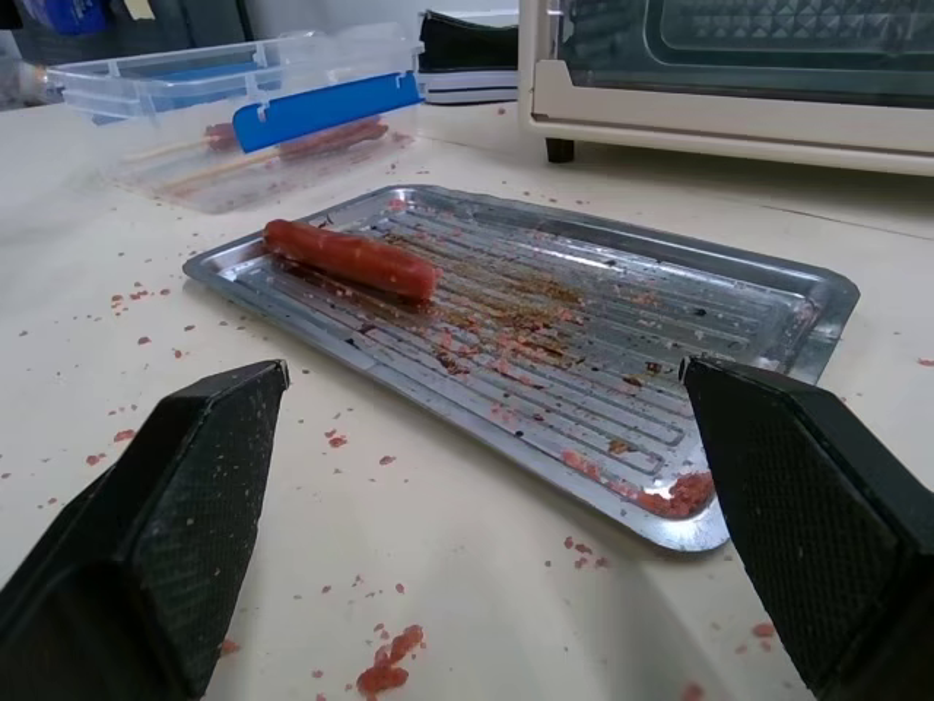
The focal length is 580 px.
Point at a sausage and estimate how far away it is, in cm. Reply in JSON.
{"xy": [358, 259], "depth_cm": 22.6}
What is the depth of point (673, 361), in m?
0.182
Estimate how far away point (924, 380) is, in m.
0.168
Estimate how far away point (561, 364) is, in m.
0.183
